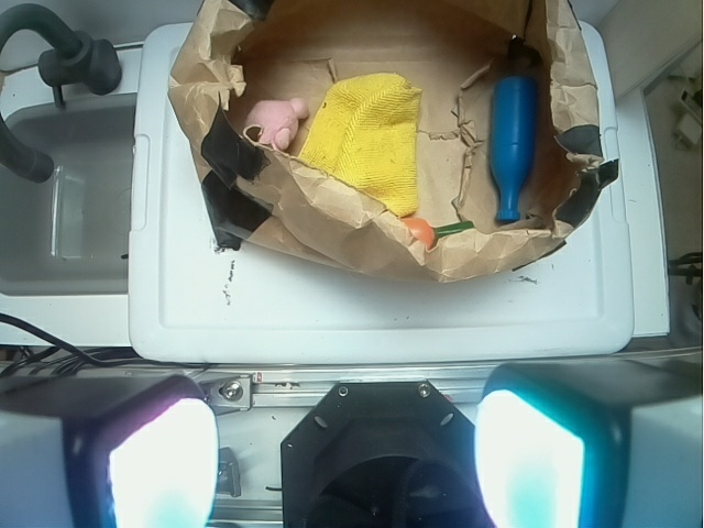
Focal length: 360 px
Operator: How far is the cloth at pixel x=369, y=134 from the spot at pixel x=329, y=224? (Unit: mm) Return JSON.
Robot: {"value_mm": 115}
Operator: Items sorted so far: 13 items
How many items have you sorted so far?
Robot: I have sorted 13 items so far.
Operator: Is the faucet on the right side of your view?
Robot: No, it's on the left.
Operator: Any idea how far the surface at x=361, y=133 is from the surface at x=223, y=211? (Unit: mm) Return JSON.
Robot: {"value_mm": 116}
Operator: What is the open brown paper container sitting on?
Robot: It is sitting on a white plastic lid or board next to a sink.
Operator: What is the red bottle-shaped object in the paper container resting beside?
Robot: The bottle-shaped object is blue, not red, and it lies beside the container's right wall.
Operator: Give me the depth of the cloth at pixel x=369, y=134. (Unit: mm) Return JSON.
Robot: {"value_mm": 271}
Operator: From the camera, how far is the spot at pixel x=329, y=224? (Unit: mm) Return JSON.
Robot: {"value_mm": 191}
